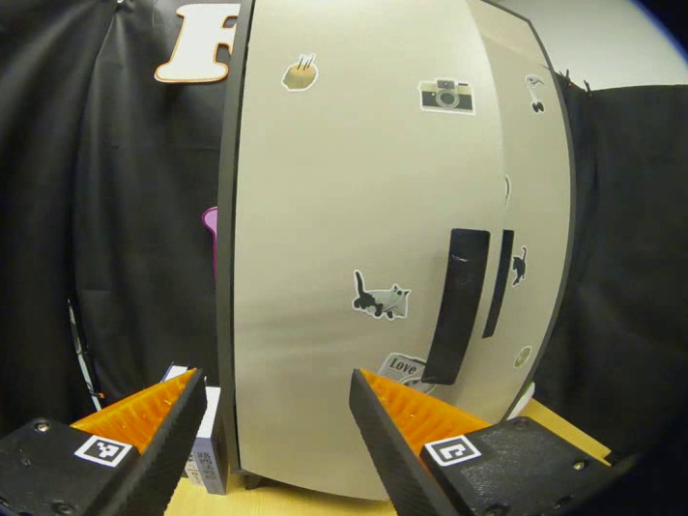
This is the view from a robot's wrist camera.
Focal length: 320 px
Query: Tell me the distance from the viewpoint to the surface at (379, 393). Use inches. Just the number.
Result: 4.9
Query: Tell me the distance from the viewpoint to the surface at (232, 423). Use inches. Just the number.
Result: 12.9
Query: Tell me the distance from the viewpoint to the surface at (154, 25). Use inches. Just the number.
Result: 17.0
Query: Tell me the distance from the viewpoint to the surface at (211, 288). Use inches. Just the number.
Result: 24.8
